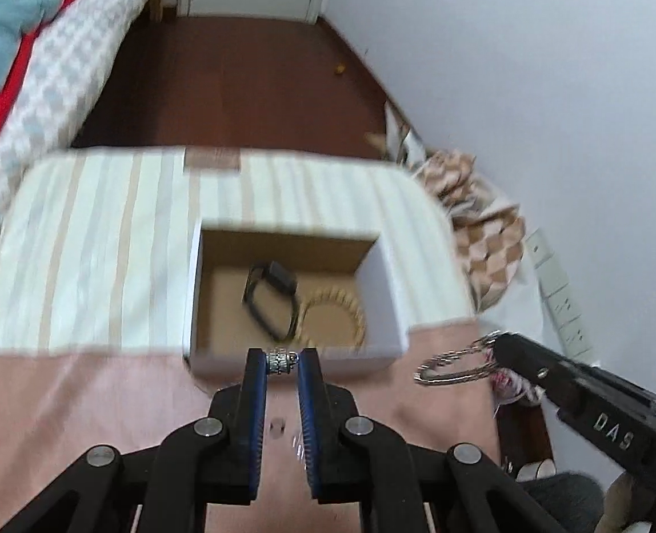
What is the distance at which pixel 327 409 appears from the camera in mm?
84

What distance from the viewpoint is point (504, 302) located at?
838mm

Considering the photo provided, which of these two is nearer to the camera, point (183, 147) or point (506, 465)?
point (506, 465)

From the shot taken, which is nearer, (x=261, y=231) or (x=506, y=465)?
(x=261, y=231)

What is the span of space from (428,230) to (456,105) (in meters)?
0.87

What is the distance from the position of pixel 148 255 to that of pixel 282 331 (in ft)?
0.53

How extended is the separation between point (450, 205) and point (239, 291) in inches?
26.19

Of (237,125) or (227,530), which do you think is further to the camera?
(237,125)

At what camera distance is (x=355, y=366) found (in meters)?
0.31

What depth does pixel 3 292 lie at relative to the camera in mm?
253

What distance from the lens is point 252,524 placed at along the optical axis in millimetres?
236

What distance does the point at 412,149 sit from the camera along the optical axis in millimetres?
997

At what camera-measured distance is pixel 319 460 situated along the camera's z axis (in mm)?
68

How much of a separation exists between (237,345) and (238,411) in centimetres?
24.9

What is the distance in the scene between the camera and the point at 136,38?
1410 mm

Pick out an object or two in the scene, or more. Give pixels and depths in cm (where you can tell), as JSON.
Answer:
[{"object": "gold beaded bracelet", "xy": [334, 315]}, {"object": "small silver bead chain", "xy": [281, 360]}, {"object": "pink mat", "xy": [76, 421], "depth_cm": 22.9}, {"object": "striped cloth", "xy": [94, 244], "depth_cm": 32.0}, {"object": "open white cardboard box", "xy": [383, 267], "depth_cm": 33.7}, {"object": "black band", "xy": [270, 292]}]

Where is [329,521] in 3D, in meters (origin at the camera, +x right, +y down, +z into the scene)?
(0.010, 0.229, 0.256)

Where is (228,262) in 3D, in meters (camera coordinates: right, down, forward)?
(-0.101, -0.004, 0.350)
